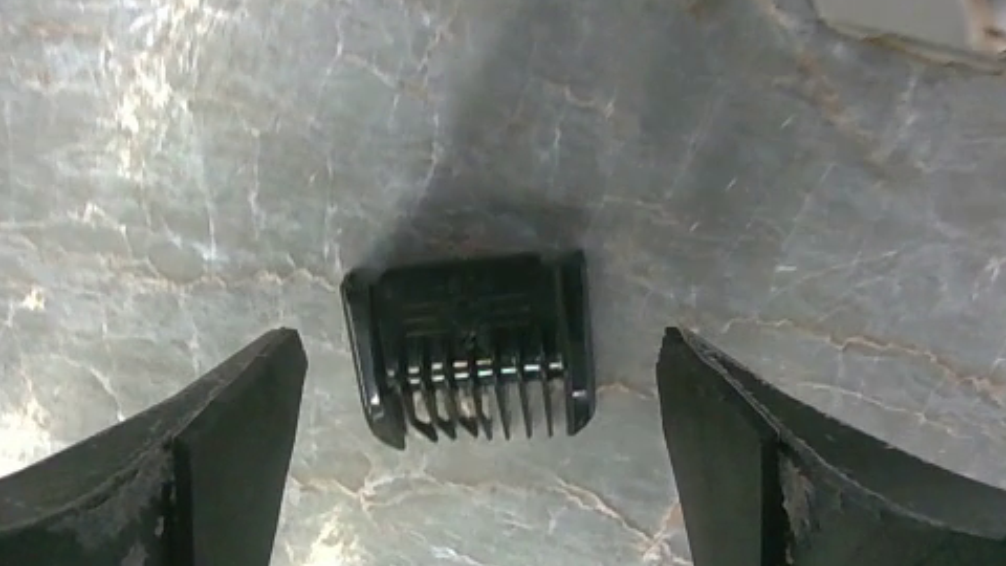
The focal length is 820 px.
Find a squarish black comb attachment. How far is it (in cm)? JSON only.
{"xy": [474, 349], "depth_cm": 16.0}
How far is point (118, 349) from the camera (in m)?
0.178
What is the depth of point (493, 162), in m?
0.163
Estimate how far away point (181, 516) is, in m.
0.092
